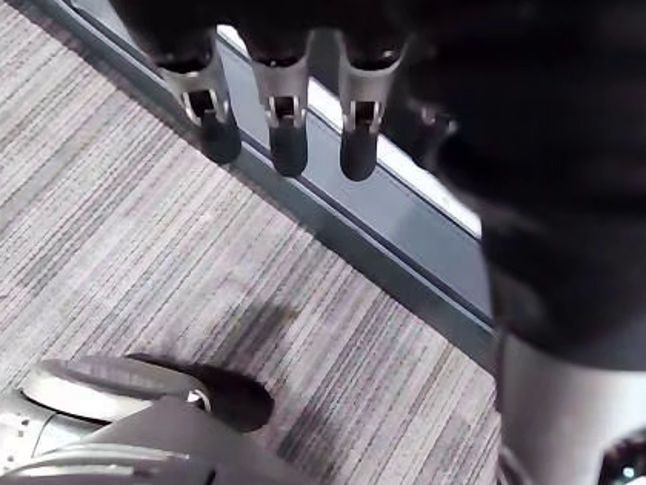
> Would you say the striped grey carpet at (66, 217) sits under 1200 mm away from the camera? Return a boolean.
True
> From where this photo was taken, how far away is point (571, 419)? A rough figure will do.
Approx. 86 mm
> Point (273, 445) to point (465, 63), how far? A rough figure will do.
Approx. 556 mm
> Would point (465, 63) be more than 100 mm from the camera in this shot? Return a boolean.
False
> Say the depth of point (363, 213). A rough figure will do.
Approx. 488 mm
